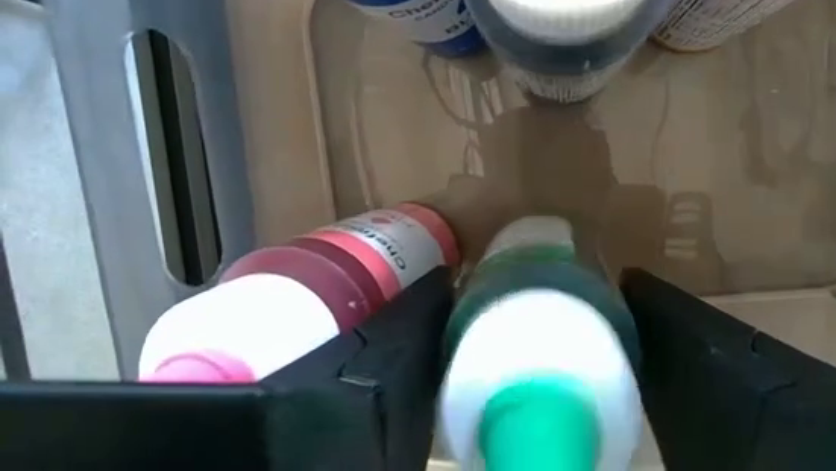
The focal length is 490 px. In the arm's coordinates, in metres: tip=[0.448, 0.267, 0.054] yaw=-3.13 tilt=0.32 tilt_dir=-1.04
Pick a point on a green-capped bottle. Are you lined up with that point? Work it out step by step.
Green-capped bottle: at (530, 365)
Going straight down, the gripper lands at: (535, 287)
Error right in the image ≈ 0.003 m
Error up in the image ≈ 0.001 m
Image right, in the arm's axes = (cos(yaw), sin(yaw)) = (cos(-3.13), sin(-3.13)) = (-1.000, -0.012)
Image up, in the arm's axes = (-sin(yaw), cos(yaw)) = (0.012, -1.000)
Move = error right × image right + error up × image up = 0.003 × (-1.000, -0.012) + 0.001 × (0.012, -1.000) = (-0.003, -0.001) m
New position = tip + move = (0.448, 0.267) + (-0.003, -0.001) = (0.445, 0.266) m
Length of the move = √((-0.003)² + (-0.001)²) = 0.003 m
Lined up (within 0.02 m)? 0.003 < 0.02, so yes
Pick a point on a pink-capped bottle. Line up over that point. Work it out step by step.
Pink-capped bottle: at (304, 303)
Going straight down, the gripper lands at: (535, 287)
Error right in the image ≈ -0.039 m
Error up in the image ≈ 0.001 m
Image right, in the arm's axes = (cos(yaw), sin(yaw)) = (cos(-3.13), sin(-3.13)) = (-1.000, -0.012)
Image up, in the arm's axes = (-sin(yaw), cos(yaw)) = (0.012, -1.000)
Move = error right × image right + error up × image up = -0.039 × (-1.000, -0.012) + 0.001 × (0.012, -1.000) = (0.039, -0.001) m
New position = tip + move = (0.448, 0.267) + (0.039, -0.001) = (0.487, 0.266) m
Length of the move = √(0.039² + (-0.001)²) = 0.039 m
Lined up before the move (within 0.02 m)? 0.039 ≥ 0.02, so no
